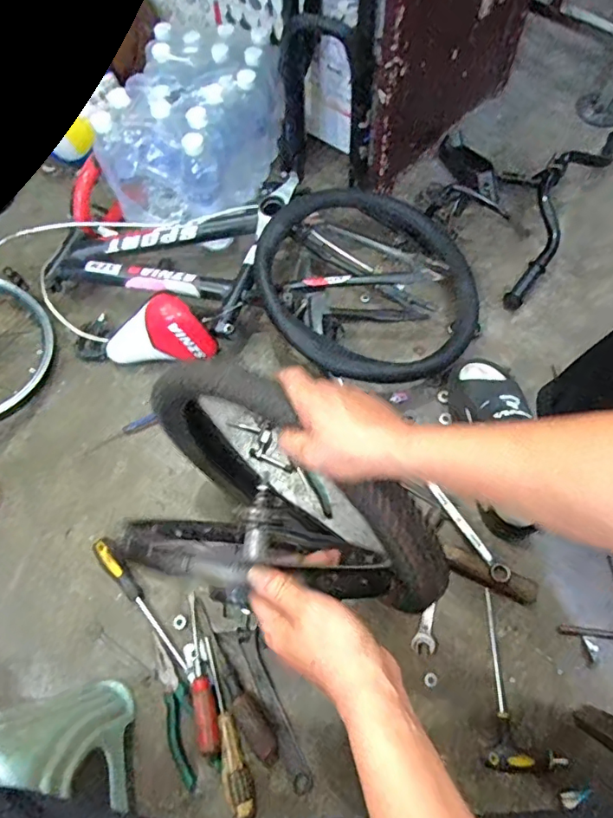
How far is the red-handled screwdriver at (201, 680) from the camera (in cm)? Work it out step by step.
Opposite edges: (190, 595), (211, 759)
True size across the line of sight ~ 21.7 cm
Size in pixels = sqrt((211 - 190)**2 + (759 - 595)**2) = 165 px
Focal length ~ 530 px
Depth = focal length * true size / size in pixels = 530 * 21.7 / 165 = 69.7 cm
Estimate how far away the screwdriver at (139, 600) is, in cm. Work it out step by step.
Opposite edges: (97, 540), (188, 677)
True size across the line of sight ~ 23.0 cm
Size in pixels = sqrt((188 - 97)**2 + (677 - 540)**2) = 164 px
Depth = focal length * true size / size in pixels = 530 * 23.0 / 164 = 74.3 cm
